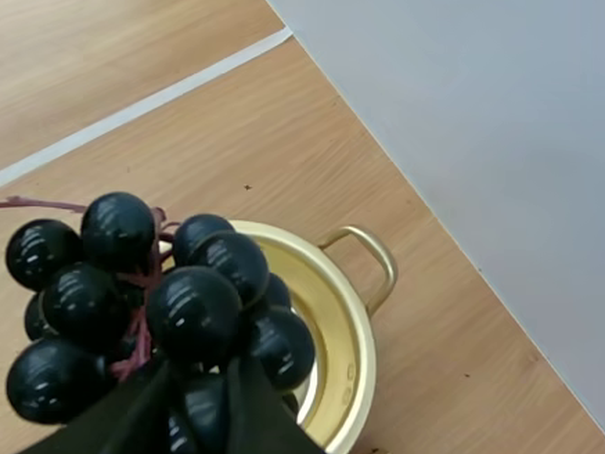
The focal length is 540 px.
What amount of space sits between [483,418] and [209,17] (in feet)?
1.31

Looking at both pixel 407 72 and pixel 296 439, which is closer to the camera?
pixel 296 439

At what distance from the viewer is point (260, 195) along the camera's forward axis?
42.5 centimetres

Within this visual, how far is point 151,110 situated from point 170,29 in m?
0.08

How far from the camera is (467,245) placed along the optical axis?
1.411ft

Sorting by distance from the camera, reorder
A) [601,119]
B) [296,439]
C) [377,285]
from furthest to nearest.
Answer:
[377,285] > [601,119] > [296,439]

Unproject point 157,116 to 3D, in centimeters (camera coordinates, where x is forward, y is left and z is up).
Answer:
(43.2, 11.9, 9.0)

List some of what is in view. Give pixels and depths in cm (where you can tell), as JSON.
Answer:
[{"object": "pot", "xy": [352, 346], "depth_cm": 32.4}, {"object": "grapes", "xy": [150, 306]}]

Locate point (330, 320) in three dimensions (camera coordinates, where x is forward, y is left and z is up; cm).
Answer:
(33.0, -1.6, -5.7)

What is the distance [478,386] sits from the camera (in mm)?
402

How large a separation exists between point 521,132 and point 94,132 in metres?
0.31

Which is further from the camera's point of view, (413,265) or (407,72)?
(413,265)

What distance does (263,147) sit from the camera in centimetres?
44.0

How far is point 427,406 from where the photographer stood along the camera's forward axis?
0.39m

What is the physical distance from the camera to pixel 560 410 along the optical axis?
406 mm

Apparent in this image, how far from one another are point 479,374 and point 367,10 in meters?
0.28

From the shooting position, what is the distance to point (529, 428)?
398mm

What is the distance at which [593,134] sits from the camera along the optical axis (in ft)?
0.93
